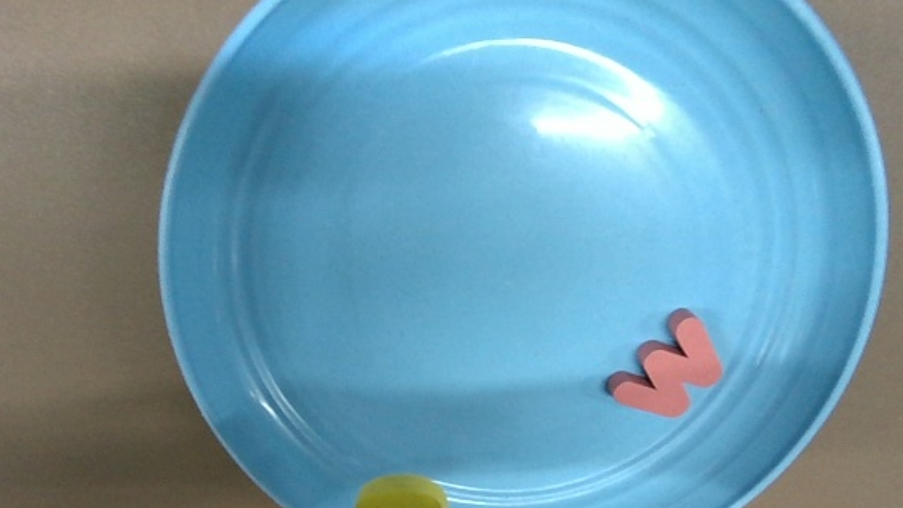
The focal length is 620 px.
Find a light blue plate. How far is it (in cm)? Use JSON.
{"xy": [467, 160], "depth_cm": 18.0}
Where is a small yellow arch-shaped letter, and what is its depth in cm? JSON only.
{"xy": [411, 496], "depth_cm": 14.6}
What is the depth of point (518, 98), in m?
0.173
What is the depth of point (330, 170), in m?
0.180
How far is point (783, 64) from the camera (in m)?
0.155
